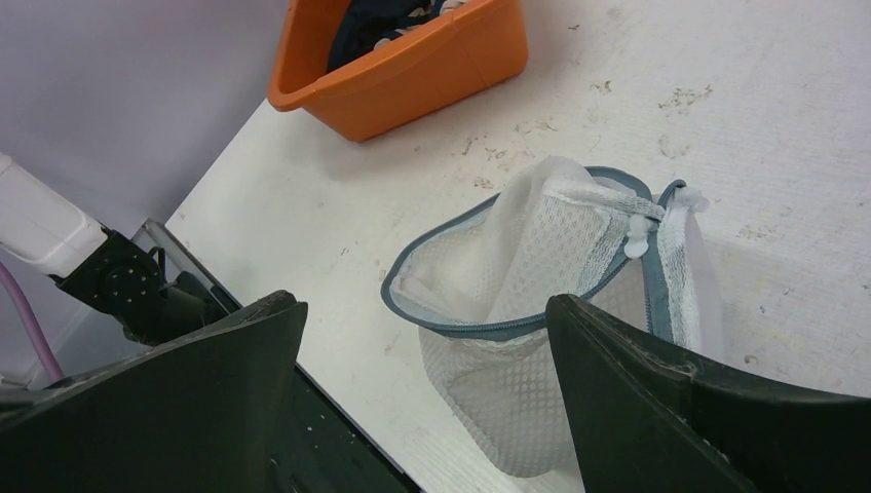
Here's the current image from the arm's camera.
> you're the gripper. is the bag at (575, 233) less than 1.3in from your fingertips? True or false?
False.
